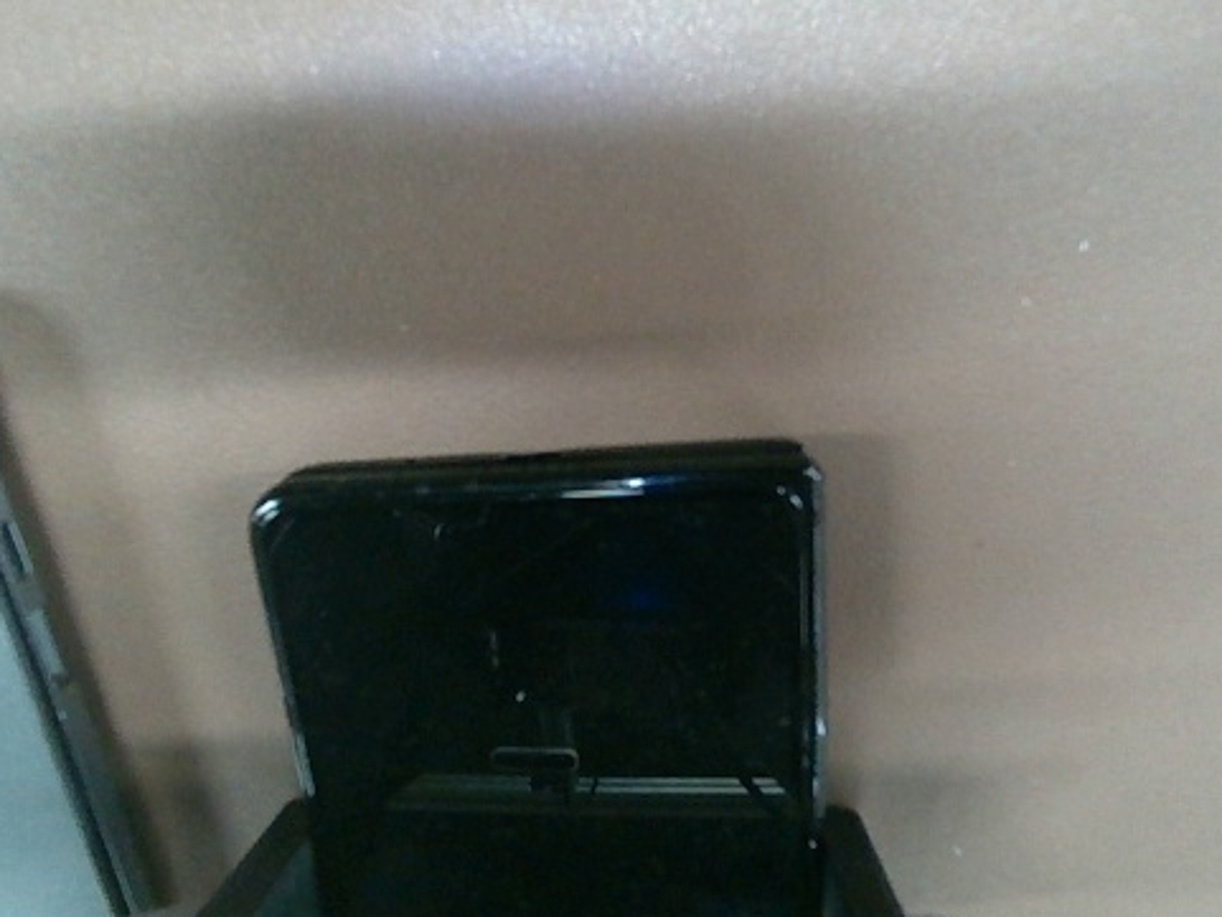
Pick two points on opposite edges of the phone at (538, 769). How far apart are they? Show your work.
Actual span ≈ 7.1 cm
Endpoints: (304, 774), (823, 765)
Span in pixels = √((823 − 304)² + (774 − 765)²) = 519 px
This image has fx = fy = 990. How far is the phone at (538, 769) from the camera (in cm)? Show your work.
Distance from the camera = focal length × actual span ÷ span in pixels = 990 × 7.1 ÷ 519 = 13.5 cm
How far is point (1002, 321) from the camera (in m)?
0.119
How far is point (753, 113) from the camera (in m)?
0.111
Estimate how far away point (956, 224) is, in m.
0.115
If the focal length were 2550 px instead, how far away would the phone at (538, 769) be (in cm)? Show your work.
Distance from the camera = focal length × actual span ÷ span in pixels = 2550 × 7.1 ÷ 519 = 34.9 cm
